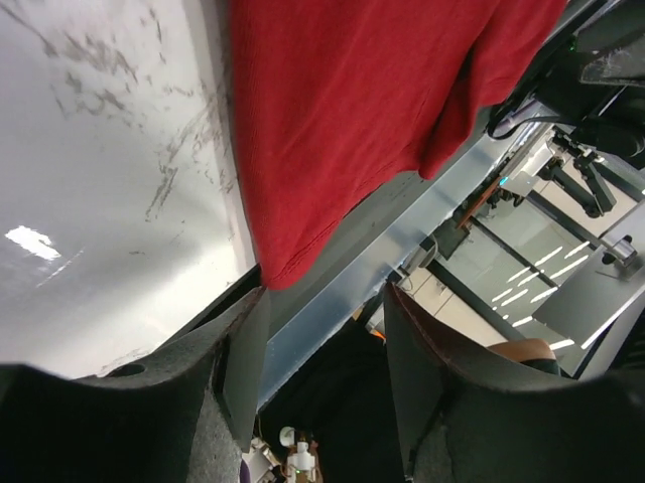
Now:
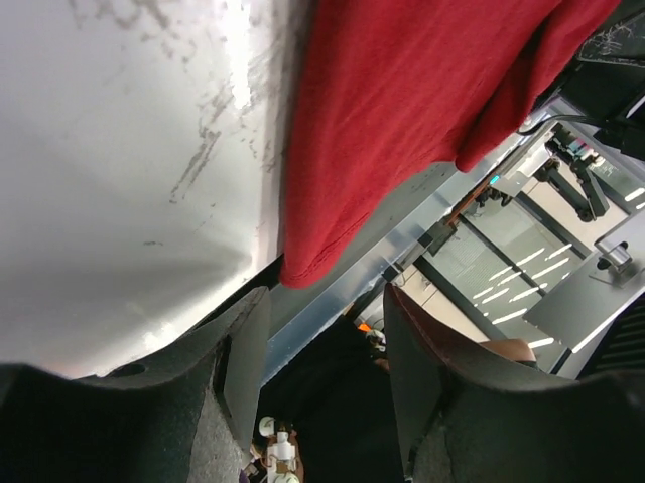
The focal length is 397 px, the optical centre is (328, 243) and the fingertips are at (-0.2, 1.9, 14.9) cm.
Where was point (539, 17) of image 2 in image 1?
[465, 45]
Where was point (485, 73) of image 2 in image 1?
[426, 94]
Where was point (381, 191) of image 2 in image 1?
[344, 201]
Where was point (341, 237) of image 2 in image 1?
[310, 244]
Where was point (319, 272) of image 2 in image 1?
[295, 274]
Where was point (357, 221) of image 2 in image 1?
[324, 229]
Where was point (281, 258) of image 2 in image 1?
[259, 263]
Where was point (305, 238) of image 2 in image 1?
[270, 246]
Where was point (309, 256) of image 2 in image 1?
[280, 261]
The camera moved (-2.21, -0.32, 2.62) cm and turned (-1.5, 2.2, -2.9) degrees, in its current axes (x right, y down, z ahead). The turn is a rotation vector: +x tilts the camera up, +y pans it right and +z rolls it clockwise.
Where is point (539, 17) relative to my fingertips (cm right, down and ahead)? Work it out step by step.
Match in image 1: (465, 45)
Lens distortion: small
Corrected for the turn = (465, 45) rotated by (1.5, -2.2, 2.9) degrees = (460, 41)
Parallax in x = 460 - 539 = -79 px
Pixels from centre = 460 - 328 = 132 px
Depth = (focal length × move right - pixels from centre × move ahead) / parallax = (397 × (-2.21) - 132 × 2.62) / (-79) = (-877.37 - 345.84) / (-79) = -1223.21 / (-79) = 15.5 cm
Right of the camera ≈ 8.4 cm
Down from the camera ≈ -9.0 cm
Offset = (right, down, depth) - fingertips = (8.4, -9.0, 15.5) - (-0.2, 1.9, 14.9) = (8.6, -10.9, 0.6) cm
Between the fingers? no
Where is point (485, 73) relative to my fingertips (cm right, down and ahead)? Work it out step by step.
Match in image 1: (426, 94)
Lens distortion: small
Corrected for the turn = (426, 94) rotated by (1.5, -2.2, 2.9) degrees = (419, 88)
Parallax in x = 419 - 485 = -66 px
Pixels from centre = 419 - 328 = 91 px
Depth = (focal length × move right - pixels from centre × move ahead) / parallax = (397 × (-2.21) - 91 × 2.62) / (-66) = (-877.37 - 238.42) / (-66) = -1115.79 / (-66) = 16.9 cm
Right of the camera = (x - centre x) × depth / focal length = (485 - 328) × 16.9 / 397 = 6.7 cm
Down from the camera = (y - centre y) × depth / focal length = (73 - 243) × 16.9 / 397 = -7.2 cm
Offset = (right, down, depth) - fingertips = (6.7, -7.2, 16.9) - (-0.2, 1.9, 14.9) = (6.9, -9.1, 2.0) cm
Between the fingers? no
